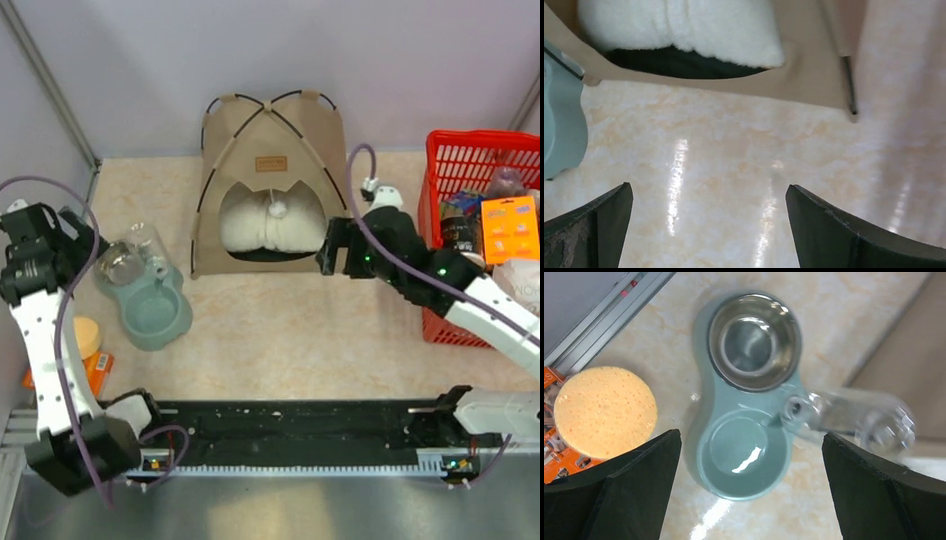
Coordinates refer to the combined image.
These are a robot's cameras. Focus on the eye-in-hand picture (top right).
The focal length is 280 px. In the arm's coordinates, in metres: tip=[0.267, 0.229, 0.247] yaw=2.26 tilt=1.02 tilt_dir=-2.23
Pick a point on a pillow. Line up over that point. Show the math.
Pillow: at (681, 13)
Spot straight below the gripper: (773, 185)
Offset right in the image ≈ -0.082 m
Offset up in the image ≈ 0.192 m
Image right, in the arm's axes = (cos(yaw), sin(yaw)) = (cos(2.26), sin(2.26)) = (-0.636, 0.772)
Image up, in the arm's axes = (-sin(yaw), cos(yaw)) = (-0.772, -0.636)
Move = offset right * image right + offset up * image up = -0.082 * (-0.636, 0.772) + 0.192 * (-0.772, -0.636) = (-0.096, -0.185) m
Target = tip + move = (0.267, 0.229) + (-0.096, -0.185) = (0.171, 0.044) m
Length of the move = sqrt((-0.096)^2 + (-0.185)^2) = 0.208 m
Already lined up (within 0.02 m)? 0.208 >= 0.02, so no
